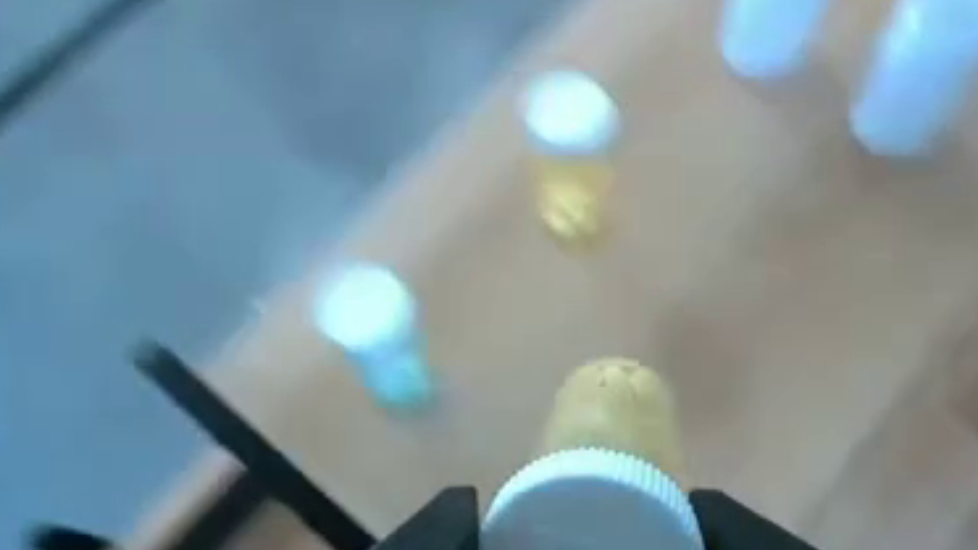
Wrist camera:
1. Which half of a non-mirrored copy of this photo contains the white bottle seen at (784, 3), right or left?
right
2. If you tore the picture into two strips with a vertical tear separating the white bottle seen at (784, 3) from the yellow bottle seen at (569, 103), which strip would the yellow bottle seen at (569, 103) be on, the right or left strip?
left
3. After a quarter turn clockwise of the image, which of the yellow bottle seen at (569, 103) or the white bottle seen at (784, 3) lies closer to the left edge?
the yellow bottle
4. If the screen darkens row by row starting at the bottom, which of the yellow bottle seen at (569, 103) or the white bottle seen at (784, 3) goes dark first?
the yellow bottle
